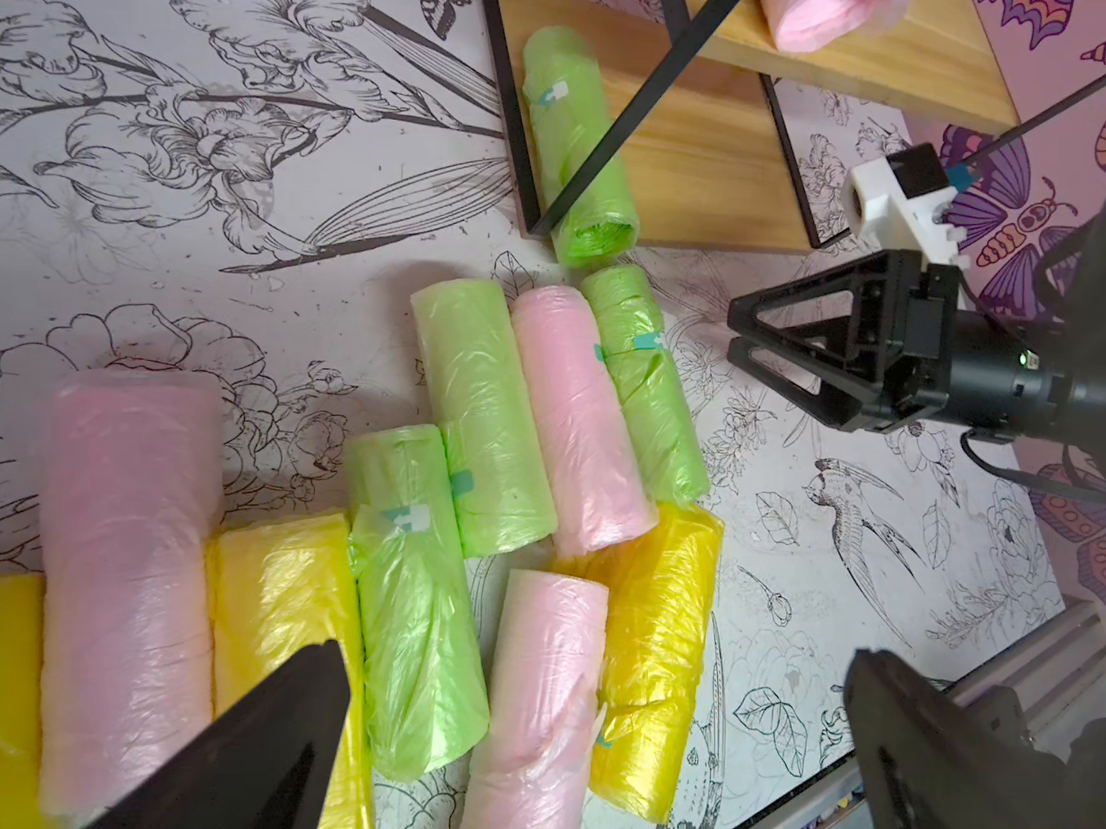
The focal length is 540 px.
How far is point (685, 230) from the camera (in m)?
0.422
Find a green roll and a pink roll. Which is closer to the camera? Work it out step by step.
Green roll: pixel (617, 290), depth ≈ 33.3 cm
Pink roll: pixel (606, 512), depth ≈ 28.7 cm
Depths: 28.7 < 33.3
Closer: pink roll
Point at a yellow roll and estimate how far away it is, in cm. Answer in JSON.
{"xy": [653, 571], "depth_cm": 29.3}
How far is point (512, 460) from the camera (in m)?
0.269
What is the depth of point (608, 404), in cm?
30.6
